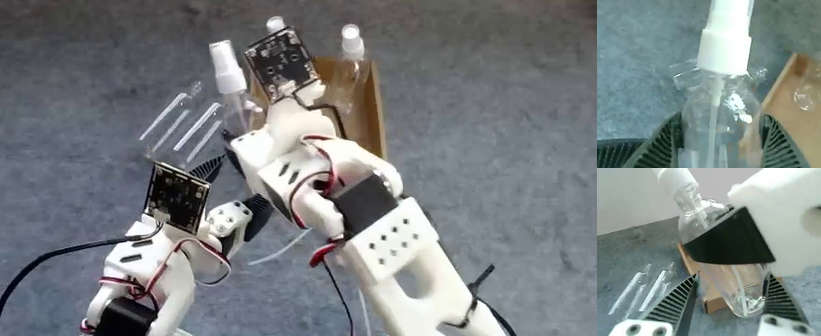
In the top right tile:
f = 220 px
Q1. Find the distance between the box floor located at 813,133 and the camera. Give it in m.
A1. Approx. 0.274 m.

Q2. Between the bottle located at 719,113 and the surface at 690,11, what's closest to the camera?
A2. The bottle located at 719,113.

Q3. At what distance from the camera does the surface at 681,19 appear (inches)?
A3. Approx. 15.5 in.

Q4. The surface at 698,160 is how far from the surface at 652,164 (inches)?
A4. Approx. 1.6 in.

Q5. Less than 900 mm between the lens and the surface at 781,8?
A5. Yep.

